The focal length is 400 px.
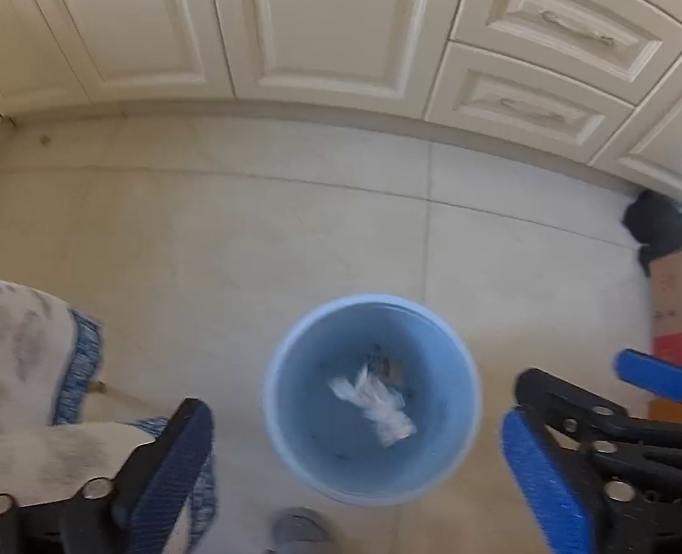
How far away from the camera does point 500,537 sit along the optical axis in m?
0.566

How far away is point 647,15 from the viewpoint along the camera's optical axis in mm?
354

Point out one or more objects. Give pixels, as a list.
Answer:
- light blue trash bin [290, 447]
- white crumpled paper [373, 402]

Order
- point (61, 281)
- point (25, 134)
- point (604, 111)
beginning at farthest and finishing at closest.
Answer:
point (25, 134) > point (61, 281) > point (604, 111)

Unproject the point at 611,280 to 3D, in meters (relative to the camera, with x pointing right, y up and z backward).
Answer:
(0.574, 0.000, -0.727)

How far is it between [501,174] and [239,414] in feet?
2.265

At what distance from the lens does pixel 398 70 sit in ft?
1.993

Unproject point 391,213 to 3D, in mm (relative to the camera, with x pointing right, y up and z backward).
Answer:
(94, 119, -748)

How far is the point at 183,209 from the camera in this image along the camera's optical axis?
73.2 cm

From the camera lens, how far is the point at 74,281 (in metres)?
0.679

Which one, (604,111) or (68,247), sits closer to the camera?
(604,111)

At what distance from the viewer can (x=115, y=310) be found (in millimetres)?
664

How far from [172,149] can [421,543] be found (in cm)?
88.9

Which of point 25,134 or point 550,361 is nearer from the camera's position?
point 550,361

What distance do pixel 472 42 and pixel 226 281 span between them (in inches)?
22.17

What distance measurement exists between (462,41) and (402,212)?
1.105ft

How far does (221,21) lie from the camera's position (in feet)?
1.759

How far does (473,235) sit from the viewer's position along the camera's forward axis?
2.437 feet
